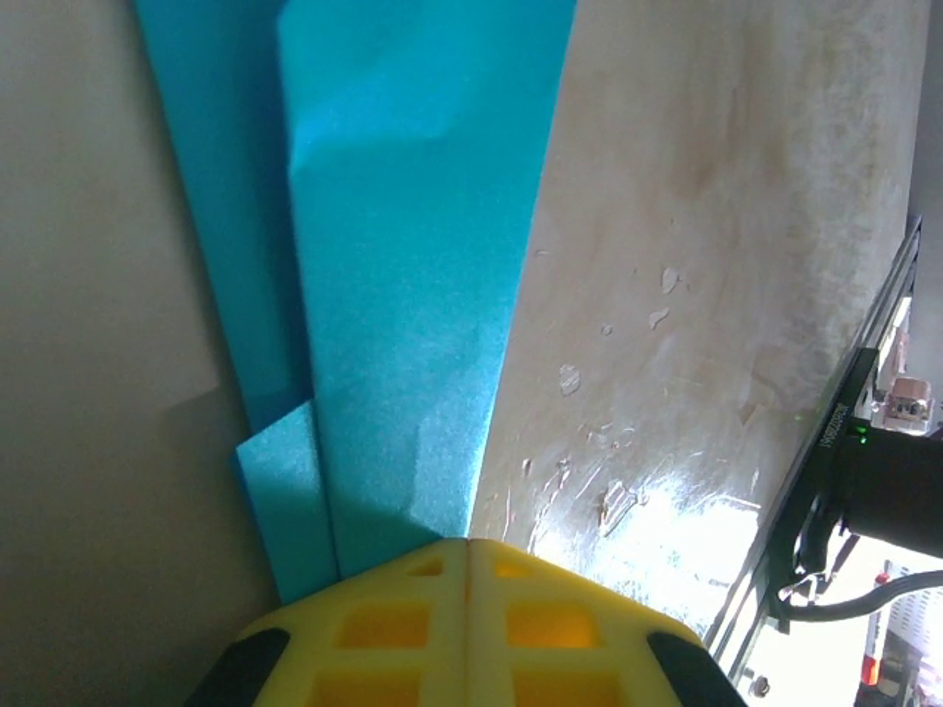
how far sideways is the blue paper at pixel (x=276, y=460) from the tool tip 2.2 centimetres left.
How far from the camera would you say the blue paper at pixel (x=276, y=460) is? About 6.7 centimetres.
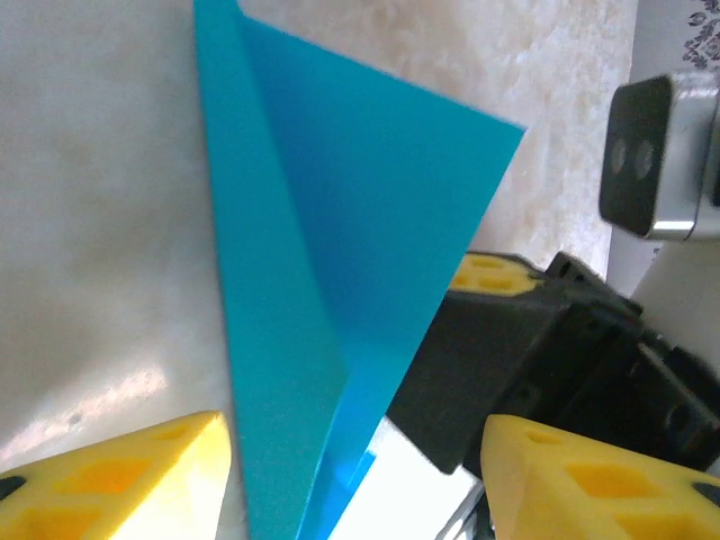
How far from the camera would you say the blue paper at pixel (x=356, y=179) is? About 10.4 centimetres.
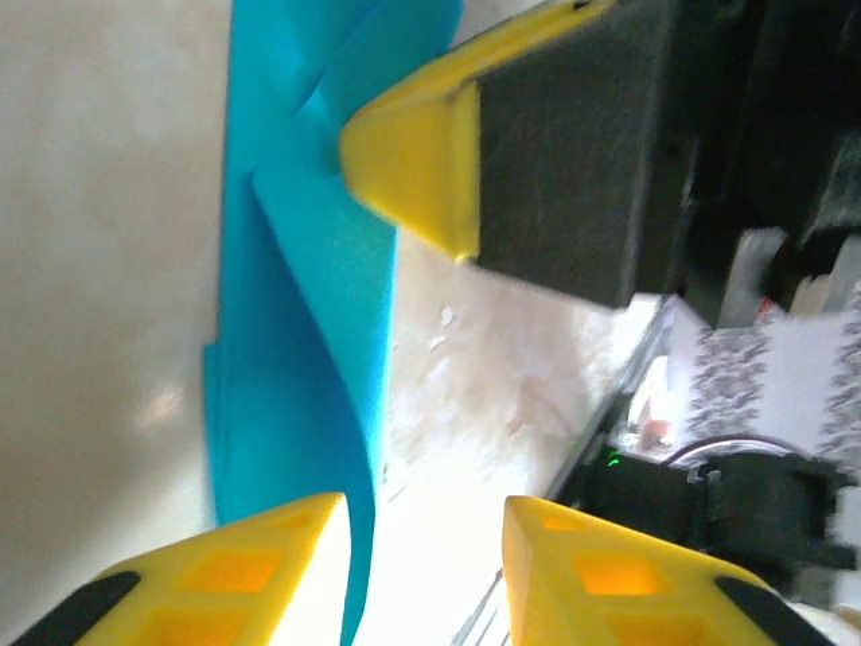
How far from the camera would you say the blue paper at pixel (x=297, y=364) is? About 11.8 centimetres.
